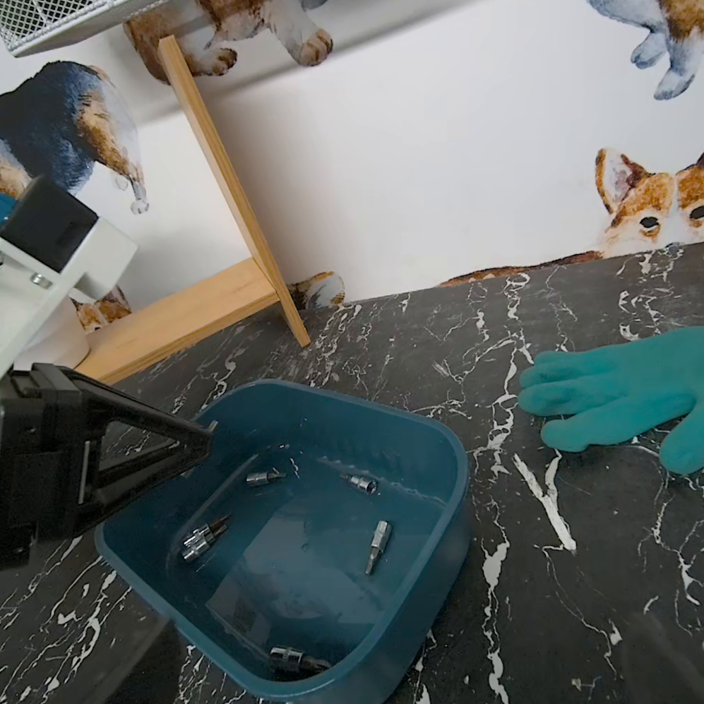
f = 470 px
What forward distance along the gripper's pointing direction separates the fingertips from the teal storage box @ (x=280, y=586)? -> 16.0cm
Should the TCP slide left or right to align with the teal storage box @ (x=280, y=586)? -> left
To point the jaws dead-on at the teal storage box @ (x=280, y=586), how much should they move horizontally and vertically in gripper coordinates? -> 8.5cm to the left; 17.7cm down
